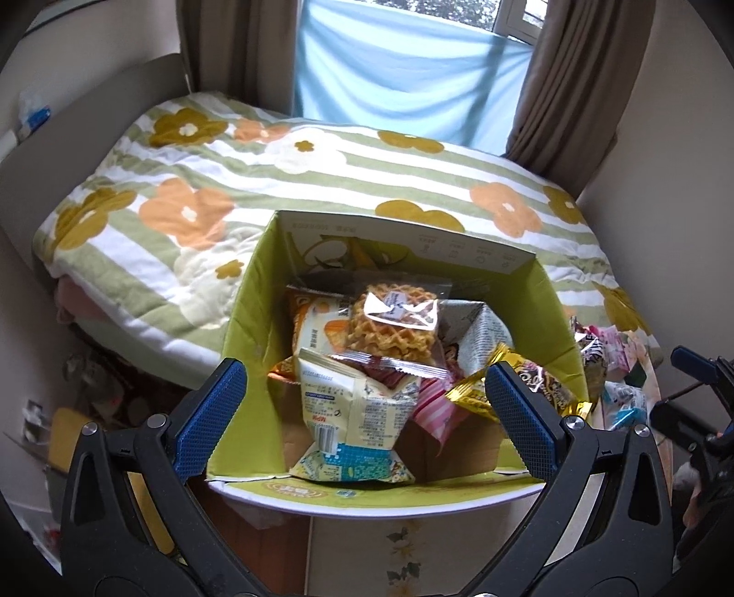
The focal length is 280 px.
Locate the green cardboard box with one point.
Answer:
[239, 321]

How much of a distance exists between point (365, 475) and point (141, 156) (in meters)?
1.027

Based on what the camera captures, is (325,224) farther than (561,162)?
No

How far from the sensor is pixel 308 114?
45.41 inches

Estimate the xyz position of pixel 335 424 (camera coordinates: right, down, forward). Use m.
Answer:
(-0.025, 0.113, 0.203)

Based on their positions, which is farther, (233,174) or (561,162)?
(561,162)

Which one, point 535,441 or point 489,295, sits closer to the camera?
point 535,441

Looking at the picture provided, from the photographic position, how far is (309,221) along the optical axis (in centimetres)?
28.5

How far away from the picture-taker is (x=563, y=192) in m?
1.111

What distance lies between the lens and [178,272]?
0.526 meters

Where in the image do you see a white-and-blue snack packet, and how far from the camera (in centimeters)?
[353, 413], 20.5 centimeters

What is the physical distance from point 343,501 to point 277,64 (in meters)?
1.353

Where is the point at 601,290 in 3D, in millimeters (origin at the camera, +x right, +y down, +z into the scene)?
(791, 26, 709)

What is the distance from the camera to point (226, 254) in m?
0.594

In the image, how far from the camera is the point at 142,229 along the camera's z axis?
1.637 feet

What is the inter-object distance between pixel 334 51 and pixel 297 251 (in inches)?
45.32

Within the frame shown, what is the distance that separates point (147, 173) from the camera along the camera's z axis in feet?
2.016

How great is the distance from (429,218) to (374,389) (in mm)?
634

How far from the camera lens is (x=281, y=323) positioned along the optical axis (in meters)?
0.297
